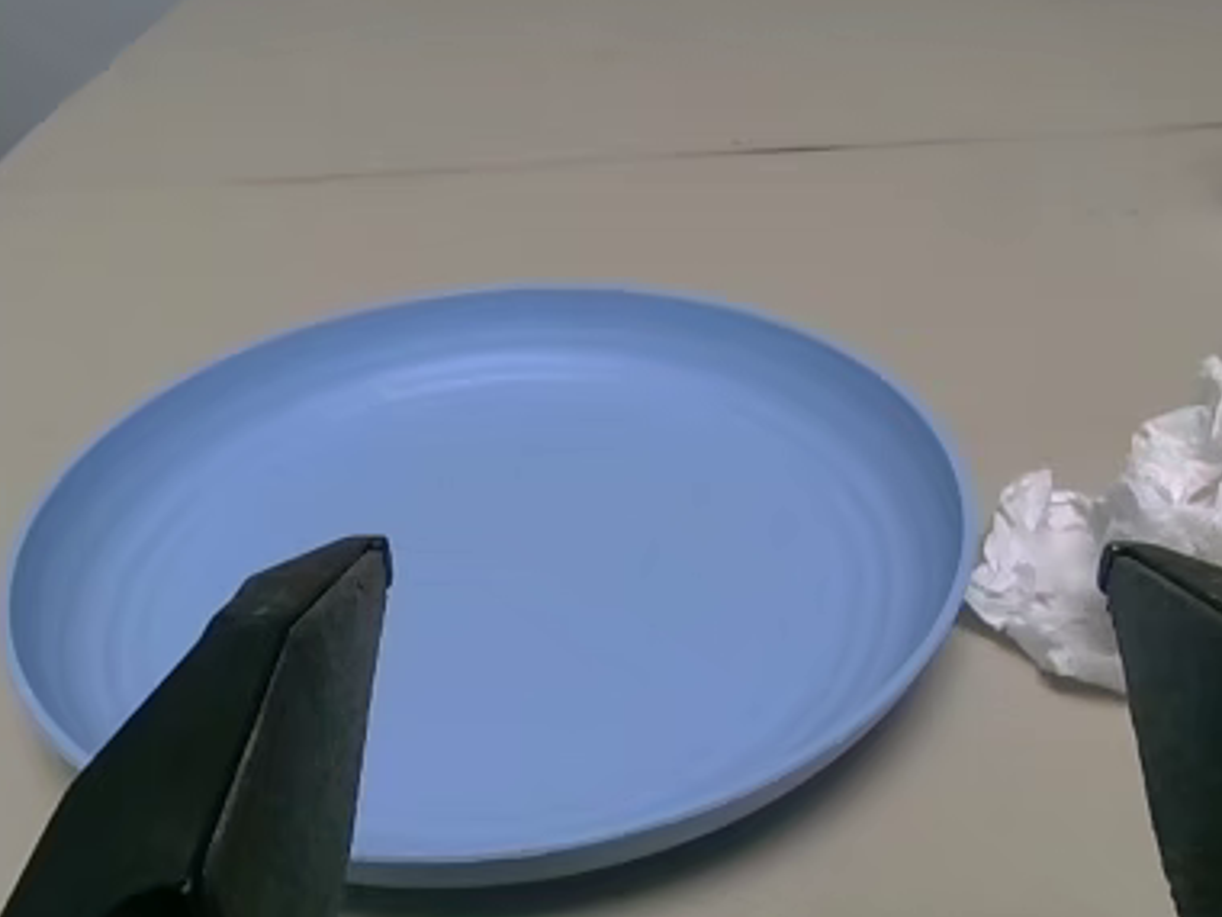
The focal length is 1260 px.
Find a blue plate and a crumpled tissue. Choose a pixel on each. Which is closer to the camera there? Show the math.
Blue plate: at (500, 577), depth: about 26.7 cm
Crumpled tissue: at (1217, 513), depth: about 22.8 cm
Depths: 22.8 < 26.7
Closer: crumpled tissue
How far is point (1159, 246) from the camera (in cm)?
40.9
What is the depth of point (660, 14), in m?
0.716
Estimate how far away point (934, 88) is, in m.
0.568
